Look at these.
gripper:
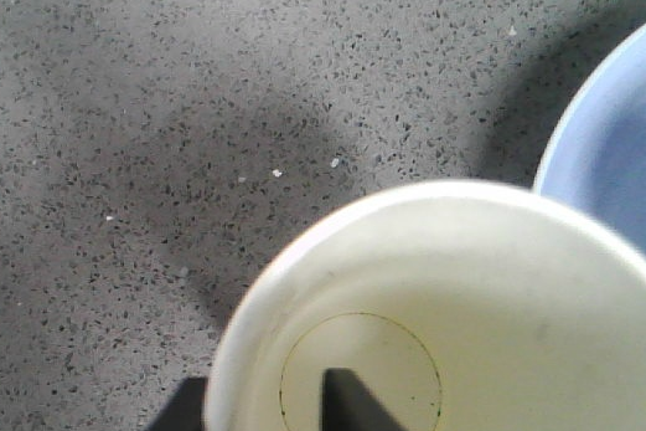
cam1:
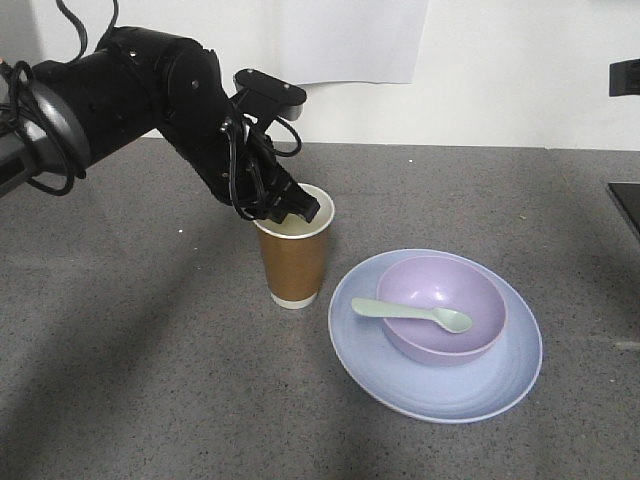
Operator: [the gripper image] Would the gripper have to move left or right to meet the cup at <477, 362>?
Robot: Right
